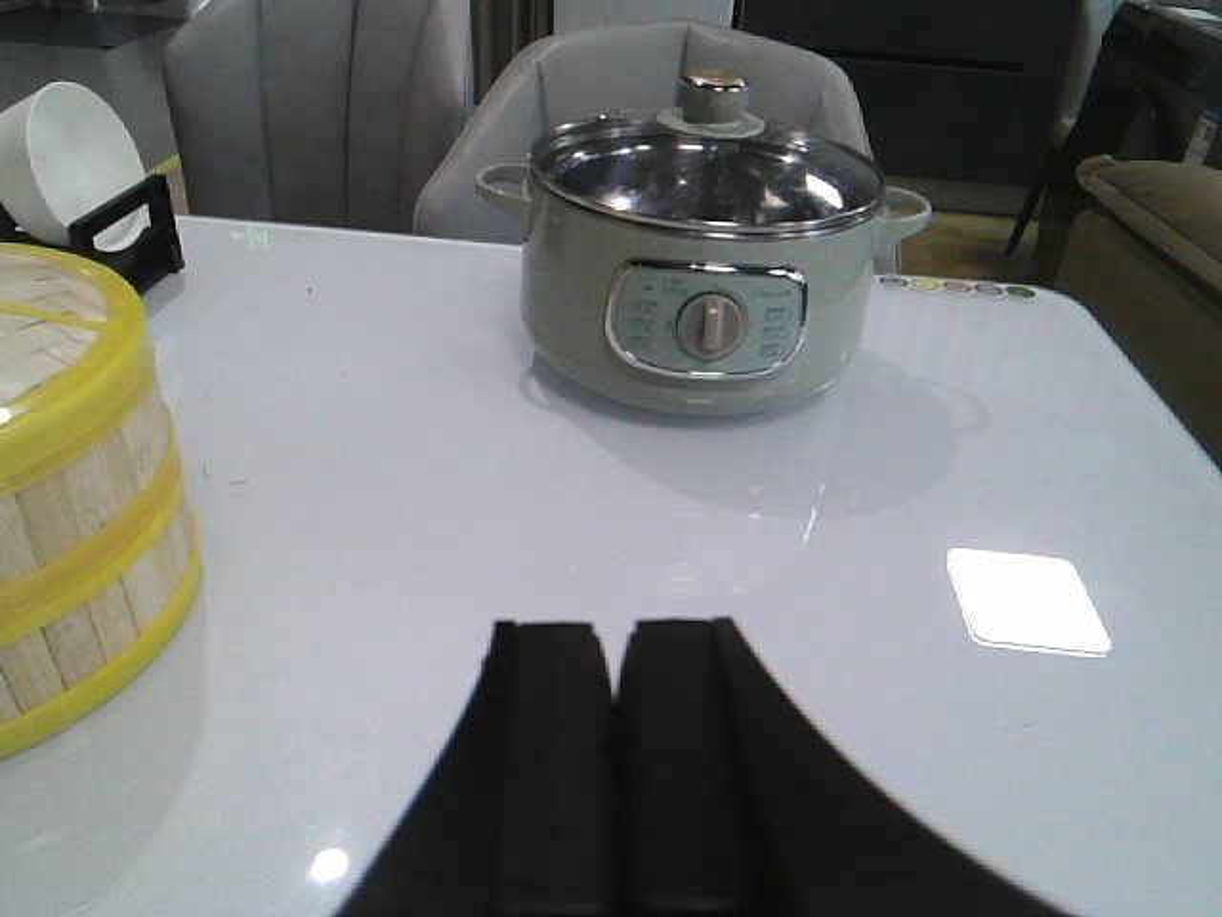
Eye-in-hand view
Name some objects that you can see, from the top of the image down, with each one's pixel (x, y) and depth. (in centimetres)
gray upholstered chair: [577, 75]; 96.0 cm
gray upholstered chair: [302, 111]; 145.0 cm
white cup: [63, 151]; 69.2 cm
black cup holder: [157, 253]; 74.7 cm
gray electric cooking pot: [703, 255]; 54.4 cm
brown sofa: [1146, 260]; 140.2 cm
yellow bamboo steamer: [100, 560]; 38.6 cm

